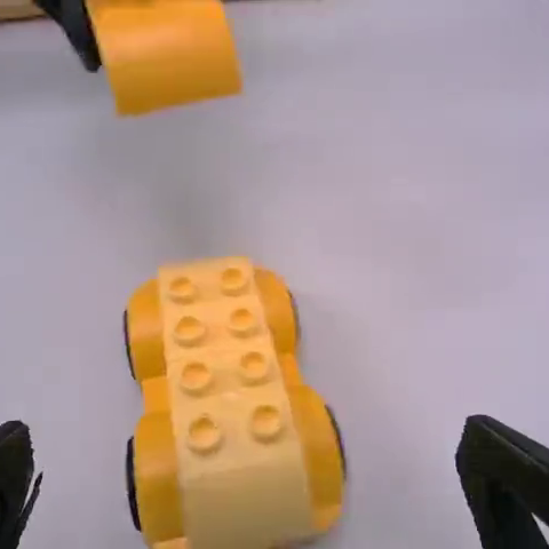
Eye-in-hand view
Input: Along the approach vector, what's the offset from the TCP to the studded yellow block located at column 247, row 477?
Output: Looks like 1.0cm.
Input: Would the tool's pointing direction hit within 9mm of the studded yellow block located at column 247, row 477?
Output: no
